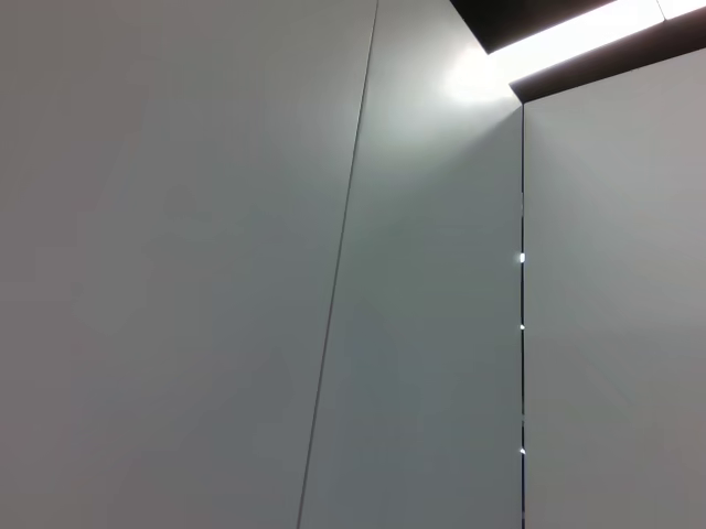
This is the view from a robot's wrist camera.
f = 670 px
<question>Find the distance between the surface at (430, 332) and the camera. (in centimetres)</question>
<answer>About 72.1 cm from the camera.</answer>
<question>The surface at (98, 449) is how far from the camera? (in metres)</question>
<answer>I'd say 0.370 m.</answer>
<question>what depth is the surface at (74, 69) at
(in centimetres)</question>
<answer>That's 38.2 cm.</answer>
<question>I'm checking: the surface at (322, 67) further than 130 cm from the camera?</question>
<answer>nope</answer>
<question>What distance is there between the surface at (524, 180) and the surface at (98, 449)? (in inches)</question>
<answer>roughly 32.0 in</answer>
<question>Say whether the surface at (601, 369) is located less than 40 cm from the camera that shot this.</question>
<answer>nope</answer>
